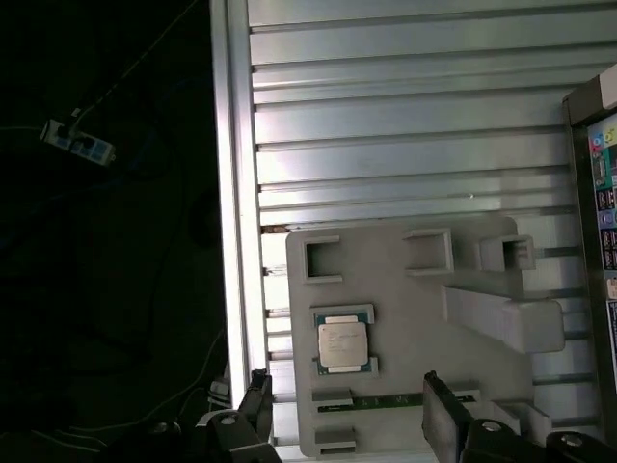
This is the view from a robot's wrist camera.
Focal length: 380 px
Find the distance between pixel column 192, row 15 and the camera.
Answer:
About 47.7 in.
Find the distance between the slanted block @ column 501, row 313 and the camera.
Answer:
About 9.1 in.
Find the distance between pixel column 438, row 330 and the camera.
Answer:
About 13.9 in.
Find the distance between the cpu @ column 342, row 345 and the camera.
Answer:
About 13.4 in.
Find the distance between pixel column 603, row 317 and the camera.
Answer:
About 13.3 in.
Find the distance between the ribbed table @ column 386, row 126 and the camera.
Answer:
About 14.5 in.
